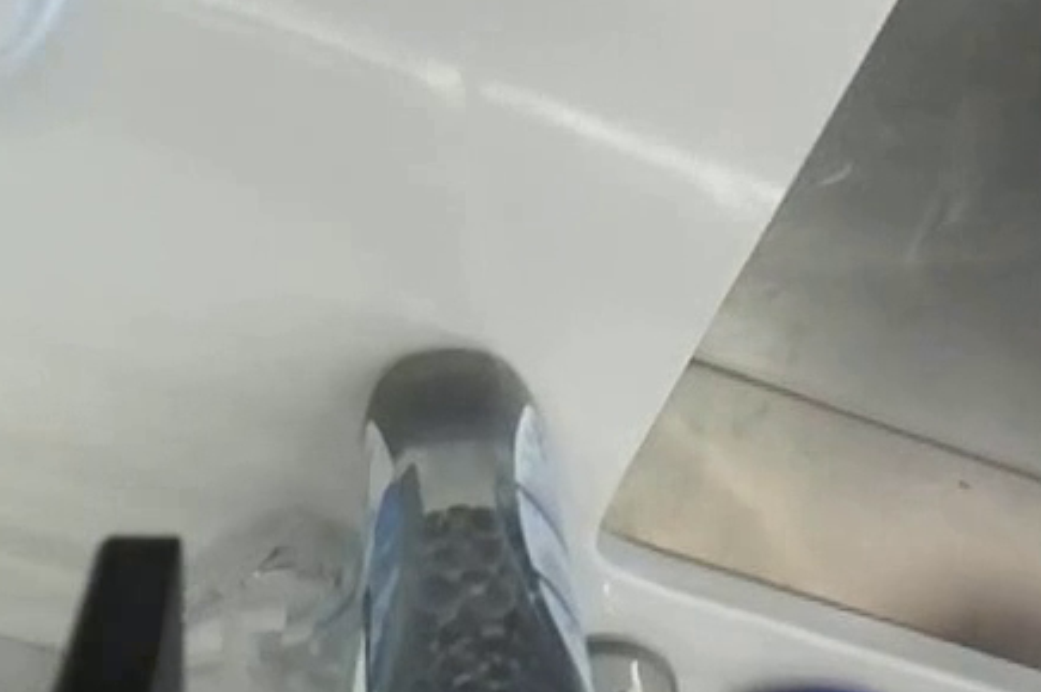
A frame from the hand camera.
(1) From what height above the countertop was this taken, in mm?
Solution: The camera is at 424 mm.
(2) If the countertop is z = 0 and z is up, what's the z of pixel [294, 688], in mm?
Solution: It's 71 mm up.
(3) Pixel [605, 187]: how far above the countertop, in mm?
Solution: It's 0 mm up.
